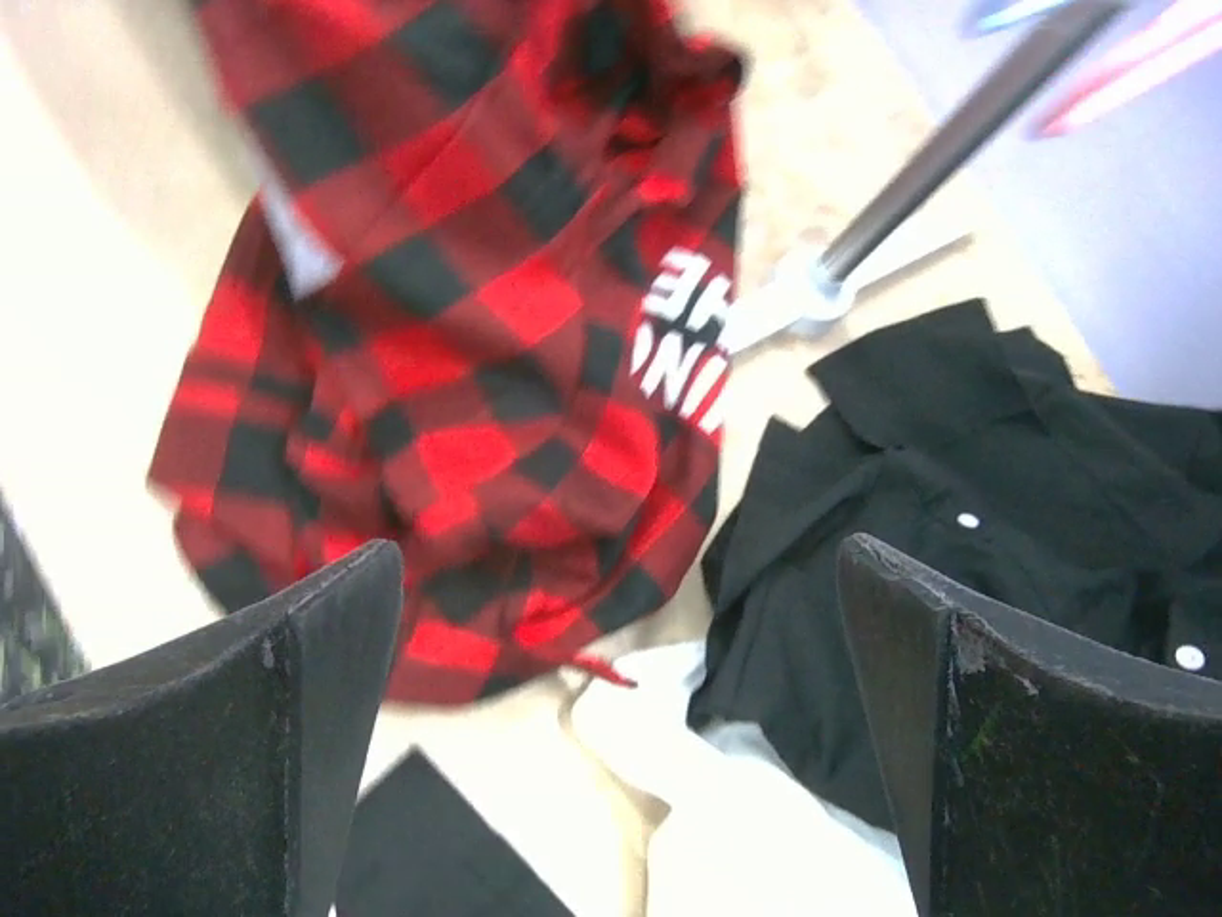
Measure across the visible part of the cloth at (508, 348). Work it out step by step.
Actual size ≈ 25.9 cm
Opposite edges: (202, 325), (726, 365)
Size in the image = √((726 − 202)² + (365 − 325)²) = 526 px
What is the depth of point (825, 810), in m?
0.388
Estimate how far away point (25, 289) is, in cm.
37.5
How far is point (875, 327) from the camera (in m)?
0.542
